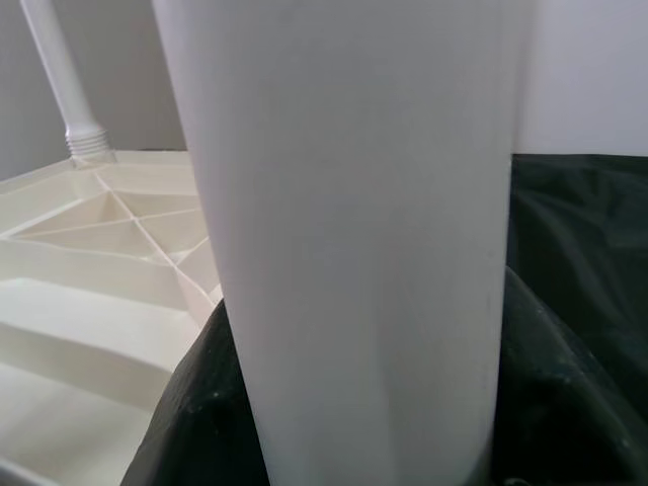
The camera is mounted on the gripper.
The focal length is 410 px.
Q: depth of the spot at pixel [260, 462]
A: Approximately 6 cm.
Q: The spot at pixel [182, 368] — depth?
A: Its depth is about 6 cm.
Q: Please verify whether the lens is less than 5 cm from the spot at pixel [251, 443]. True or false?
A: false
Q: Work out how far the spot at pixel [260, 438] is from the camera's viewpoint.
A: 6 cm.
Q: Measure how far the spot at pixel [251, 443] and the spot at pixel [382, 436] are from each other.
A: Approximately 2 cm.
